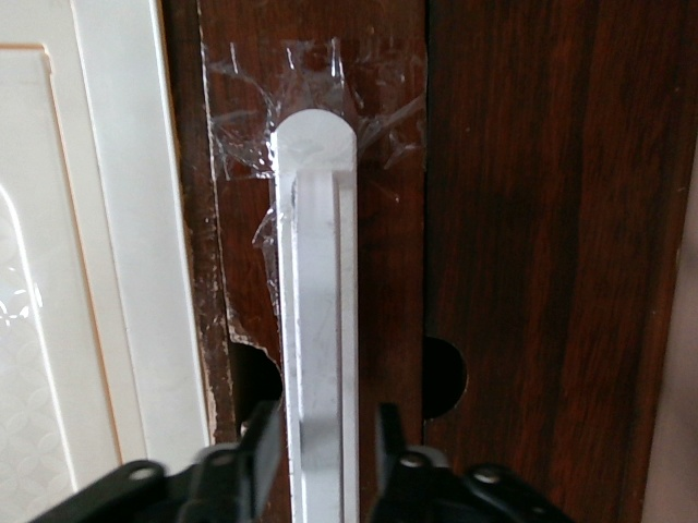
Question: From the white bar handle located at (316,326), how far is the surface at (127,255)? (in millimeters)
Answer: The distance is about 89 millimeters.

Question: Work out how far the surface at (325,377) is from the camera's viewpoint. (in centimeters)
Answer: About 13.2 centimeters from the camera.

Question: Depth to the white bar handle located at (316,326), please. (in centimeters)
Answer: Around 13.0 centimeters.

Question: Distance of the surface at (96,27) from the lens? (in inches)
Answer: Its depth is about 5.7 inches.

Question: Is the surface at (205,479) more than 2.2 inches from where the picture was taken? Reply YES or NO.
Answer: YES.

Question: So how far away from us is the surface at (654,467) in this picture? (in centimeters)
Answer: Looks like 20.6 centimeters.

